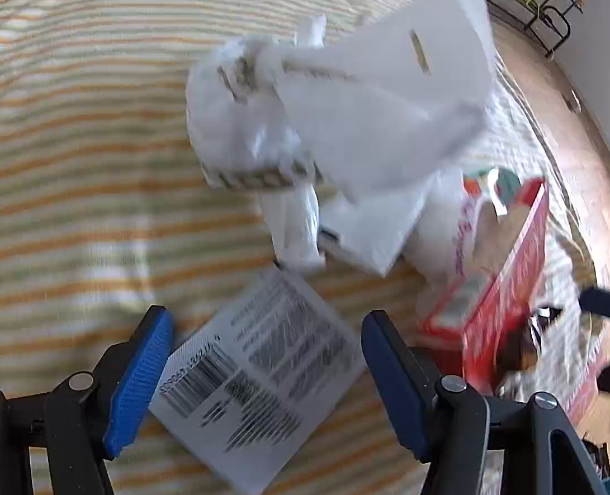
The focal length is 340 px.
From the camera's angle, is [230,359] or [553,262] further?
[553,262]

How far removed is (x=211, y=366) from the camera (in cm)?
11.5

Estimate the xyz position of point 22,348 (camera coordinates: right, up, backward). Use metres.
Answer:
(-0.096, -0.038, -0.086)

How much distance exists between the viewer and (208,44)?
0.522 feet

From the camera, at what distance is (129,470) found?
89mm

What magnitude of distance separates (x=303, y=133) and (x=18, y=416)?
0.378 feet

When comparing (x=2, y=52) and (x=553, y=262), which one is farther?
(x=553, y=262)

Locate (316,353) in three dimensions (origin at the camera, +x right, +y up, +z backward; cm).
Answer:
(0.5, -4.2, -13.3)

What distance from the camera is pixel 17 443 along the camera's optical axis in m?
0.050

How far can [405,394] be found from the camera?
0.080 meters

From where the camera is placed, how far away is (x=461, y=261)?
140mm

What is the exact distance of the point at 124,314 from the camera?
0.106m

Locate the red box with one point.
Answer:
[506, 286]

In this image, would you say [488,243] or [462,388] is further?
[488,243]

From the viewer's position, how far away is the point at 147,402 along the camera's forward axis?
0.084 meters

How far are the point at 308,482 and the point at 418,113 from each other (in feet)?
0.453

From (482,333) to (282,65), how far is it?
0.123 metres

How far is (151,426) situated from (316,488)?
0.227ft
